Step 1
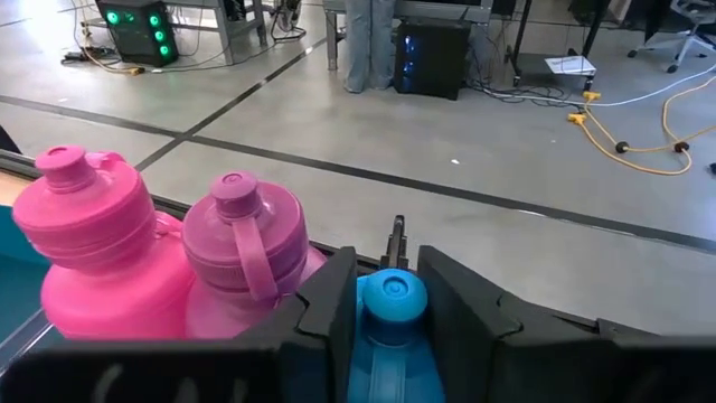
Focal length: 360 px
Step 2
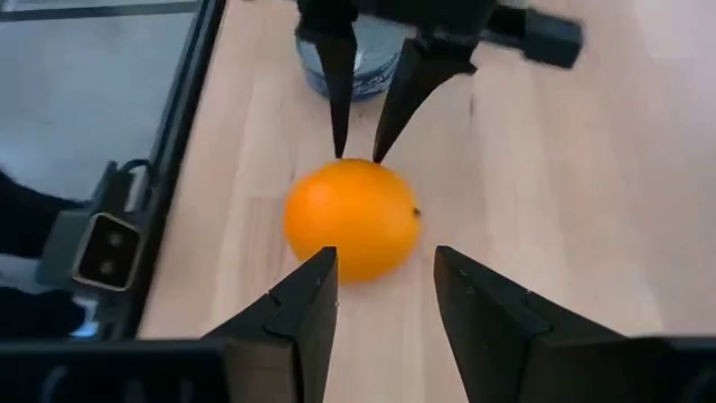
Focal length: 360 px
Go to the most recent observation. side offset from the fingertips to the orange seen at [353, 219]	Left 0.013 meters
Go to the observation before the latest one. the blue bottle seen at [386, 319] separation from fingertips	0.026 meters
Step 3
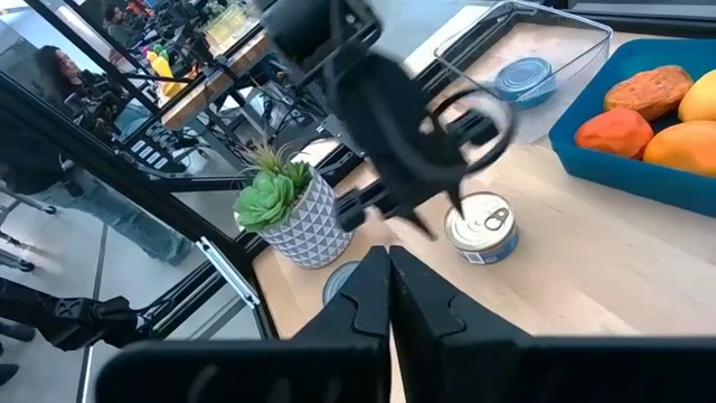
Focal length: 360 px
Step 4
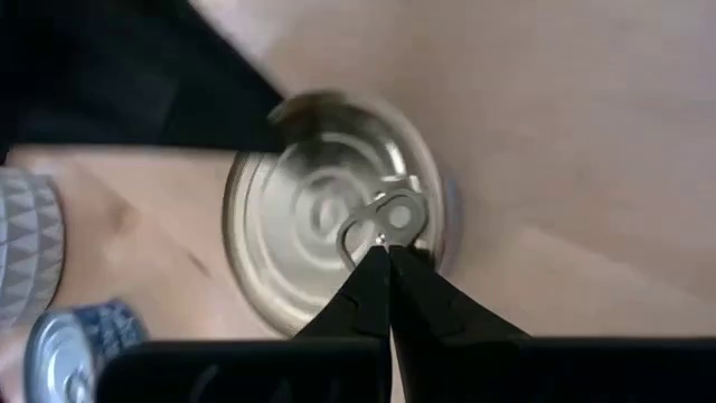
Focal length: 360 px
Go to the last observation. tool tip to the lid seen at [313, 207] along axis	0.039 meters
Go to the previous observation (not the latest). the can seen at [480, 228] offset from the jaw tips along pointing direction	0.298 meters
